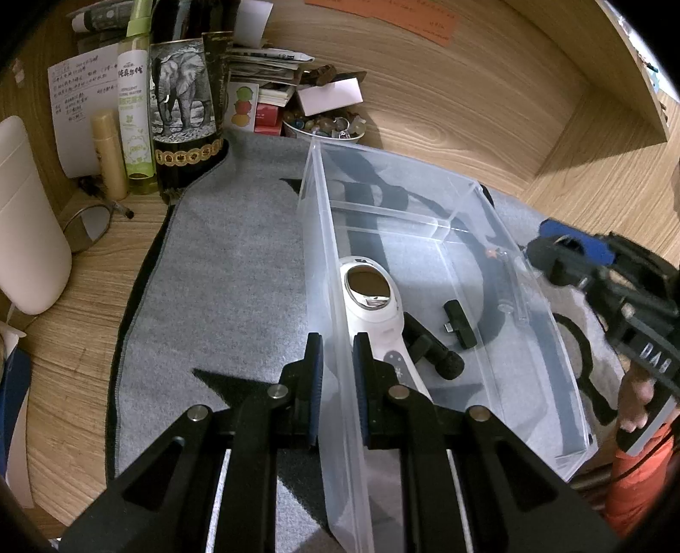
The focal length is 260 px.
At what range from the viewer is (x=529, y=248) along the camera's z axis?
11.7 cm

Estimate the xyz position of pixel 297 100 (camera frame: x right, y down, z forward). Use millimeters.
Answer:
(-49, -207, 256)

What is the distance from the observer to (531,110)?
0.312 metres

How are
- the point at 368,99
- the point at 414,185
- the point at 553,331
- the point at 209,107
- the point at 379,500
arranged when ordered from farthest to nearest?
the point at 368,99, the point at 414,185, the point at 209,107, the point at 553,331, the point at 379,500

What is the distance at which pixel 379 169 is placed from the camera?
0.199m

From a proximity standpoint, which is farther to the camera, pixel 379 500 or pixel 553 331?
pixel 553 331

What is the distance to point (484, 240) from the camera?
20.9 cm

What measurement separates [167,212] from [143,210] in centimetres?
3.3

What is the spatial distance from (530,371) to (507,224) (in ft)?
0.933

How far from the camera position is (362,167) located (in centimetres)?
19.7

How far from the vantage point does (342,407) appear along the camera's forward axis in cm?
8.2

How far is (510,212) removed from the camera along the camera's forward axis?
14.60 inches

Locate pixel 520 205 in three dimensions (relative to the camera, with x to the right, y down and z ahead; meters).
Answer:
(0.333, -0.131, 0.388)

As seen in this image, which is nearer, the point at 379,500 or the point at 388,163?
the point at 379,500

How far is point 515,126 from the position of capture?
0.348 m

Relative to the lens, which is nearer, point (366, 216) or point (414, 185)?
point (414, 185)

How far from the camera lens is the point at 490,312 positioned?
0.646 ft

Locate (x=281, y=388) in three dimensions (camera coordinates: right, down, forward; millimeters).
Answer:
(-19, 36, 78)

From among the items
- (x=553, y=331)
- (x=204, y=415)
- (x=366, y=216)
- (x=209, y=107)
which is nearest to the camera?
(x=204, y=415)

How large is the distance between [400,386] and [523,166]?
0.565m

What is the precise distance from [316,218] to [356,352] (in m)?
0.078

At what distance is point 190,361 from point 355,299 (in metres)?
0.108

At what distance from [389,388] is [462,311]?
15.7cm
